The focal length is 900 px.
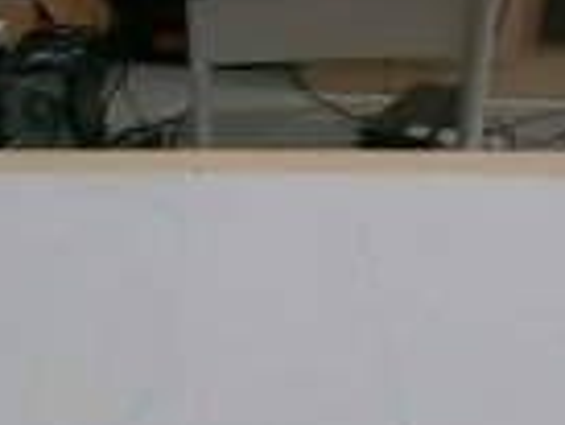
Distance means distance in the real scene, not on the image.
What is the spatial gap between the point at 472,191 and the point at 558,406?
155 millimetres

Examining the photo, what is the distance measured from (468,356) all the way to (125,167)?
0.690 ft

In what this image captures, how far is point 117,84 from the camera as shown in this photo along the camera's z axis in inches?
110.42

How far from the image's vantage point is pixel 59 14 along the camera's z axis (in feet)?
8.761

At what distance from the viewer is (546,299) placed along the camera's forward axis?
12.59 inches

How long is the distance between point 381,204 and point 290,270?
0.235ft

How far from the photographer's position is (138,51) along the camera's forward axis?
2993mm

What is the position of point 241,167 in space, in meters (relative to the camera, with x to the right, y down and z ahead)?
(-0.020, -0.021, 0.439)

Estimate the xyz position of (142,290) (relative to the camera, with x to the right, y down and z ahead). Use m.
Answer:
(-0.051, 0.029, 0.322)

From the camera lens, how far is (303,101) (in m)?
2.744

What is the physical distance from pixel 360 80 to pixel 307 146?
431mm

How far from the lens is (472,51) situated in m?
1.978

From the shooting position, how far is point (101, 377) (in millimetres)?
272

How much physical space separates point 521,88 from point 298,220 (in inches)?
98.14

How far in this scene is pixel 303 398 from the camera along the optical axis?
0.869 feet

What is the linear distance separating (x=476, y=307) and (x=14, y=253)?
17.7 cm

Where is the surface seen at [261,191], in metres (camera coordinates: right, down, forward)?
(-0.010, -0.008, 0.403)

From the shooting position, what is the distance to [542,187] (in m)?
0.410
